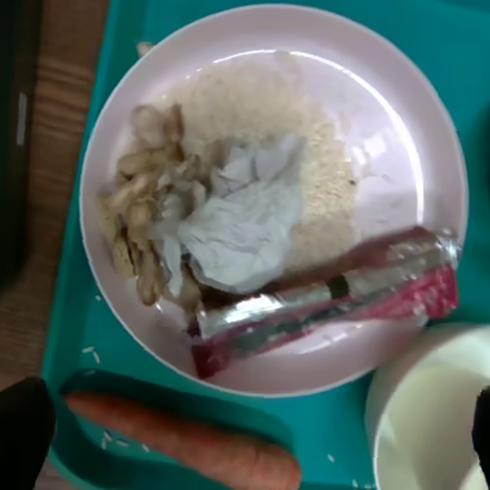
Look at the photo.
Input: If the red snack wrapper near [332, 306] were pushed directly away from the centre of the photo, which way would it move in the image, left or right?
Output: Right
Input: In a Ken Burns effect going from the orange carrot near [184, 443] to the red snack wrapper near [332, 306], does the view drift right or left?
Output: Right
